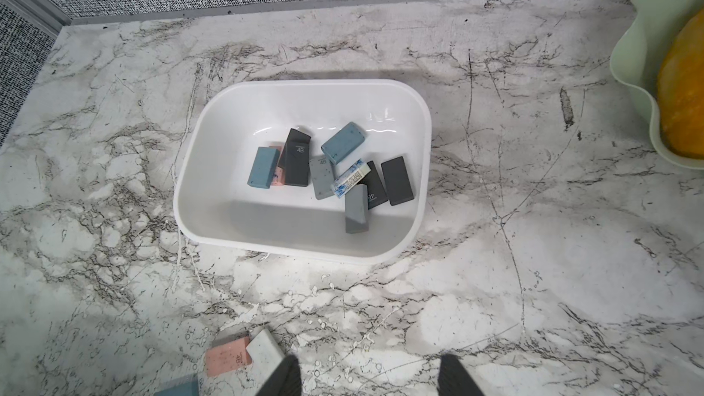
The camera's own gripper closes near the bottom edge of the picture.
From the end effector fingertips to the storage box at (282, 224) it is 0.26 m.
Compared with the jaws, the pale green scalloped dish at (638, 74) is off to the right.
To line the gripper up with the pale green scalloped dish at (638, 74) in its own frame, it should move 0.24 m right and 0.07 m up.
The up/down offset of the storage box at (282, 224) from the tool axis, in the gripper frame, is 0.07 m down.
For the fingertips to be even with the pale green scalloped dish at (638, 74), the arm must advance 0.23 m.
